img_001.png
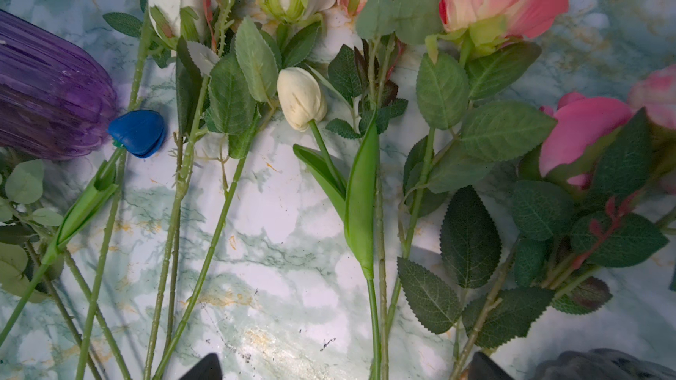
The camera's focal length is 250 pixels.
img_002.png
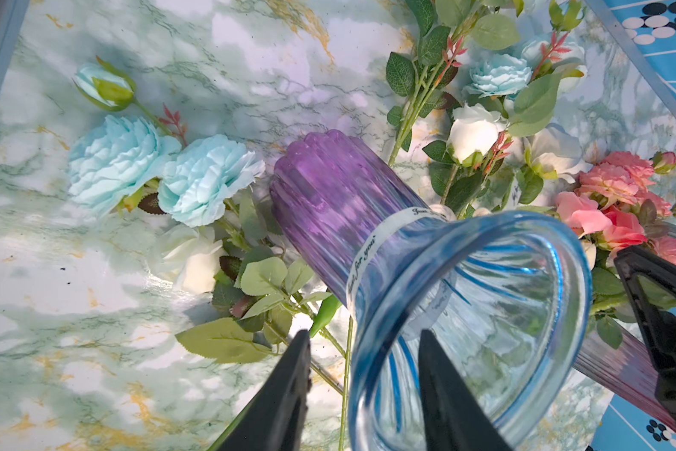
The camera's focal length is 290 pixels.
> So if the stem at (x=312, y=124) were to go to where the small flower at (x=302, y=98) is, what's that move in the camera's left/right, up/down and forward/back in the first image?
left: 0.7 cm, then up: 1.5 cm, then back: 0.9 cm
